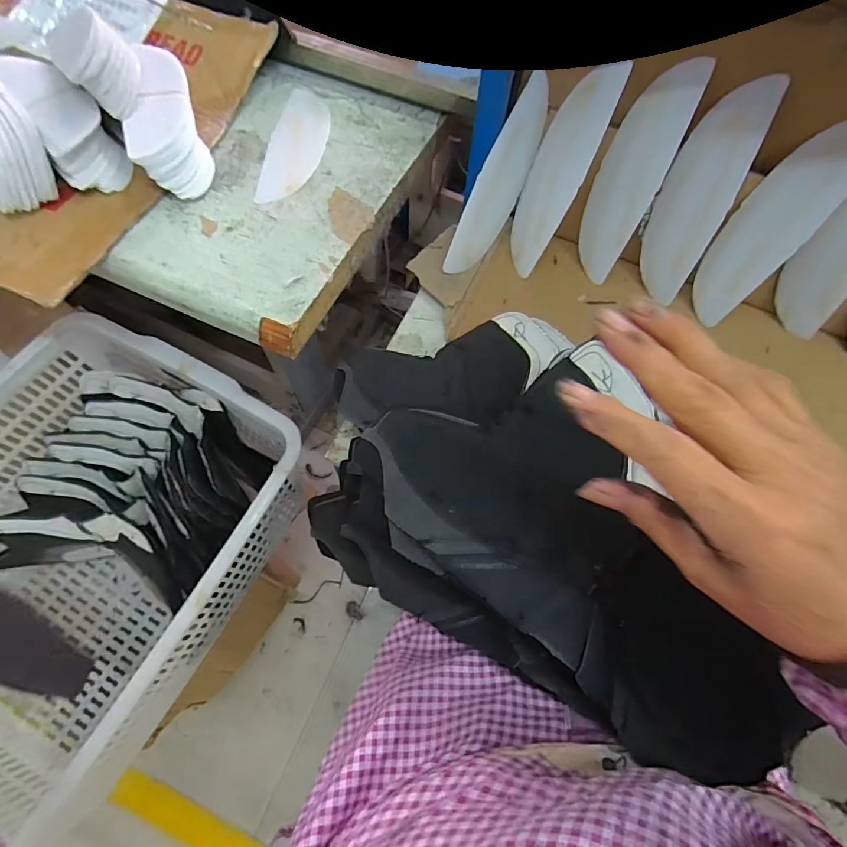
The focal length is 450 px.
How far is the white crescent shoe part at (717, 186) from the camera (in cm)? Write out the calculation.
Edge pixels: (773, 74), (661, 305)
Physical size: about 28.1 cm
Size in the image = sqrt((773 - 661)^2 + (305 - 74)^2) = 257 px
Distance from the camera = focal length * physical size / size in the image = 450 * 28.1 / 257 = 49.2 cm
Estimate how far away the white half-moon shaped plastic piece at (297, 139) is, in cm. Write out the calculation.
Edge pixels: (307, 90), (262, 204)
Physical size: about 15.9 cm
Size in the image = sqrt((307 - 262)^2 + (204 - 90)^2) = 123 px
Distance from the camera = focal length * physical size / size in the image = 450 * 15.9 / 123 = 58.2 cm
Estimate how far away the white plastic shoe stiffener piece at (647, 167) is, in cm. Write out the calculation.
Edge pixels: (703, 57), (591, 281)
Physical size: about 28.2 cm
Size in the image = sqrt((703 - 591)^2 + (281 - 57)^2) = 250 px
Distance from the camera = focal length * physical size / size in the image = 450 * 28.2 / 250 = 50.8 cm
